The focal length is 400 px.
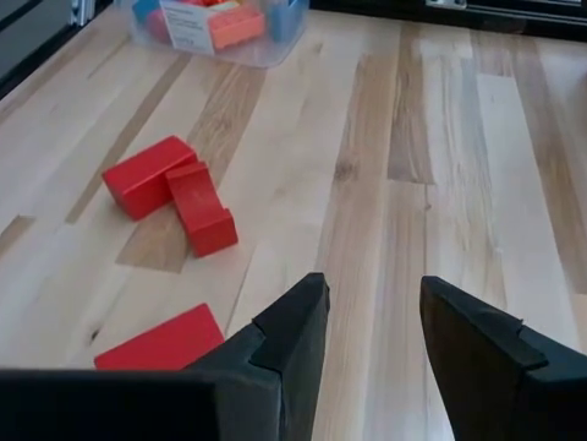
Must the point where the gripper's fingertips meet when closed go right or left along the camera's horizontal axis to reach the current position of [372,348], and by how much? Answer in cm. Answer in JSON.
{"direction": "right", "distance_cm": 2.5}

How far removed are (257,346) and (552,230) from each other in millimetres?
297

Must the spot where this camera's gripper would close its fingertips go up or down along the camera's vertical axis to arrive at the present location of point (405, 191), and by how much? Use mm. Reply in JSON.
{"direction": "up", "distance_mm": 42}

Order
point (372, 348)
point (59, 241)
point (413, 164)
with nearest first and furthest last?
point (372, 348) < point (59, 241) < point (413, 164)

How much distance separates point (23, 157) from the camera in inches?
13.84

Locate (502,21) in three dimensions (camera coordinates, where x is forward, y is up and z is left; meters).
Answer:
(0.470, 0.249, -0.260)

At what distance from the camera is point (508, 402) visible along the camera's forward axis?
58mm

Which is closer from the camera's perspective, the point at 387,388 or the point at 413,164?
the point at 387,388

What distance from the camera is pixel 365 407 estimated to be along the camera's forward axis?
215 mm

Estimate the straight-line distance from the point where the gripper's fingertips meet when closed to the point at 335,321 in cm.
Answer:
14.8

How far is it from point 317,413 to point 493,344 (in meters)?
0.175

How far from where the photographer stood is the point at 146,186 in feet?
0.954

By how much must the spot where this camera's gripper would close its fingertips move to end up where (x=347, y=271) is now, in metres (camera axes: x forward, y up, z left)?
(0.163, -0.015, -0.015)

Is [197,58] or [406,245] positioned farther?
[197,58]

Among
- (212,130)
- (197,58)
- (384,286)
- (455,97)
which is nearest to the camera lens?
(384,286)

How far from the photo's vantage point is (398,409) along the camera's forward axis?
213 mm

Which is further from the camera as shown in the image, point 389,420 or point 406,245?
point 406,245

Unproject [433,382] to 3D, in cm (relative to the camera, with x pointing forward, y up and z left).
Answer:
(22.1, -9.4, -8.1)

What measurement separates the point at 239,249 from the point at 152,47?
0.972ft

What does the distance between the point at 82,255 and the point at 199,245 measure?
0.083 m

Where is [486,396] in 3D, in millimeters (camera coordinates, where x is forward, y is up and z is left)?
(65, -31, -33)

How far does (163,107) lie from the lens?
1.280ft

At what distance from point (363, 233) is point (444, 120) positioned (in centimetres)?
16.1

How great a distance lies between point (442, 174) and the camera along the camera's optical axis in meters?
0.324

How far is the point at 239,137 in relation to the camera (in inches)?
14.18

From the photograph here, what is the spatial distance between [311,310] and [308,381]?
15 mm

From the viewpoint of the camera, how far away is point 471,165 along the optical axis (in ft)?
1.080
